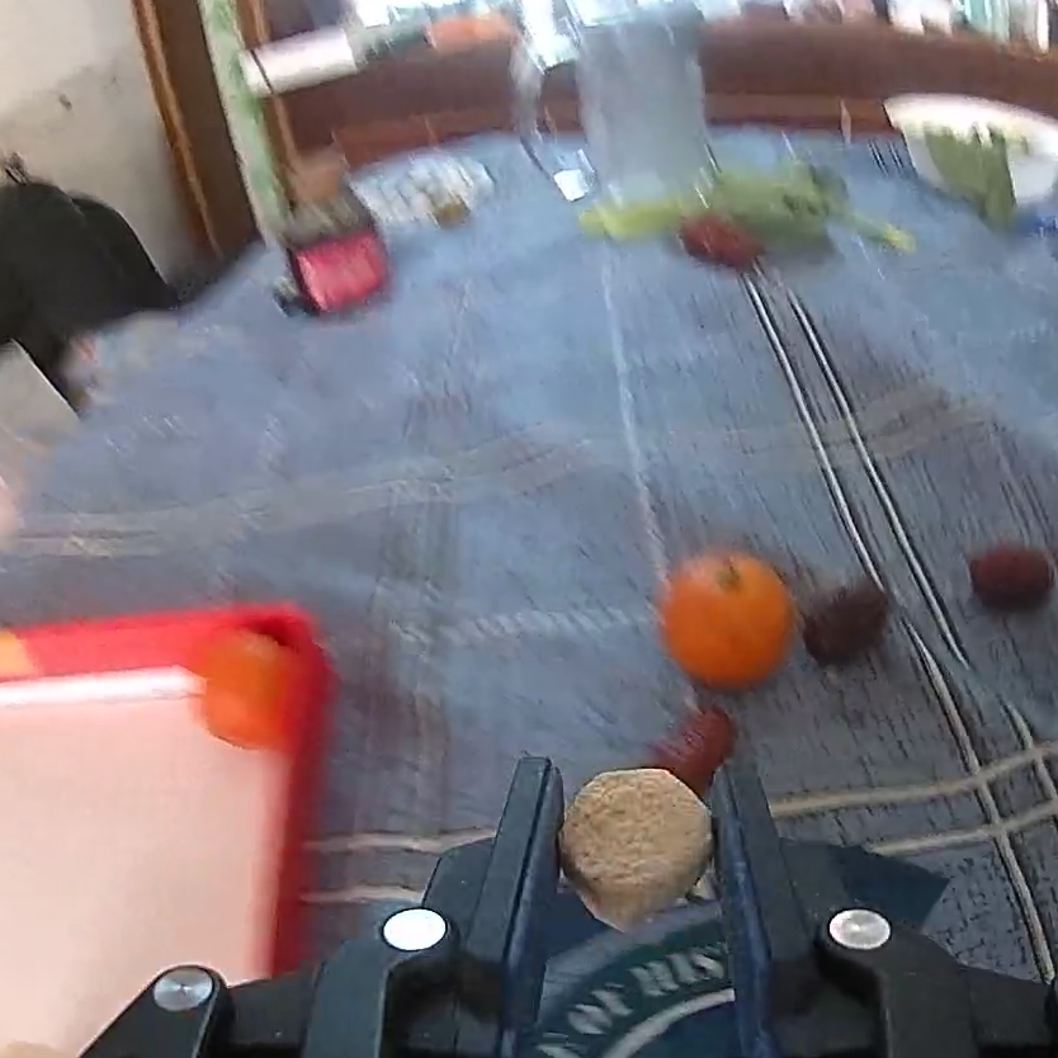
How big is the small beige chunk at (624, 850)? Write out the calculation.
Actual span ~ 2.3 cm
Edge pixels: (580, 895), (687, 788)
Apparent span = sqrt((687 - 580)**2 + (895 - 788)**2) = 151 px
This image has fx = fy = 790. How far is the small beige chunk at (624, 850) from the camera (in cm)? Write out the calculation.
Distance = focal length * actual span / apparent span = 790 * 2.3 / 151 = 12.0 cm
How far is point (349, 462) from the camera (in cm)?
30.2
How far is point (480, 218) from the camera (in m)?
0.500
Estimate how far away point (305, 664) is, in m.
0.195
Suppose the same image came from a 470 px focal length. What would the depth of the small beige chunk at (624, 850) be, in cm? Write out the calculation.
Distance = focal length * actual span / apparent span = 470 * 2.3 / 151 = 7.2 cm
